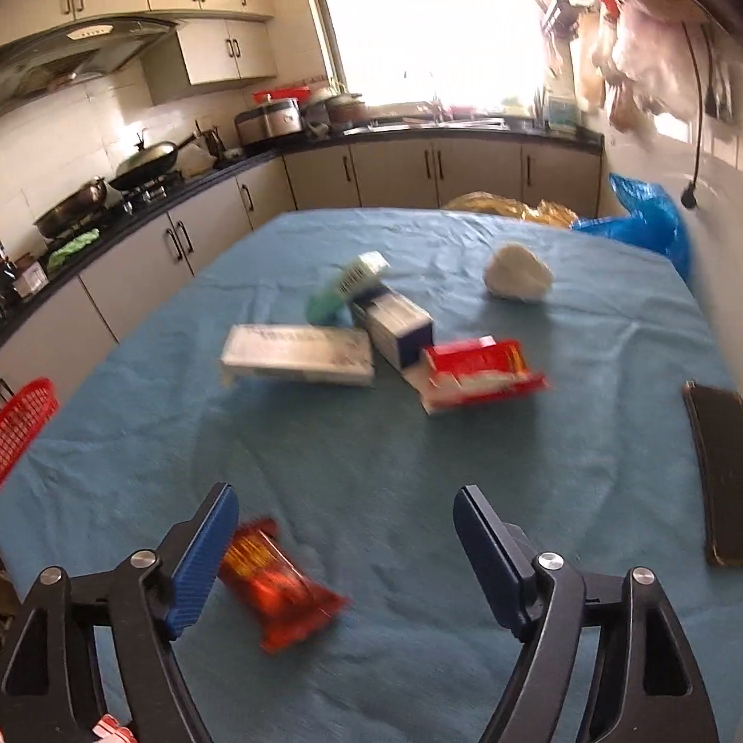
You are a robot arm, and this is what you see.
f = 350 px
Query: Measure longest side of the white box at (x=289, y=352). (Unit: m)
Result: 0.114 m.
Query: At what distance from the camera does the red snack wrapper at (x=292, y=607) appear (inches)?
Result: 5.5 in.
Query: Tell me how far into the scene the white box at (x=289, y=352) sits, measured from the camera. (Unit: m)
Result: 0.262 m.
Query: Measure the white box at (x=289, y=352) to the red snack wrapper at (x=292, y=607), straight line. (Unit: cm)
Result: 18.0 cm.
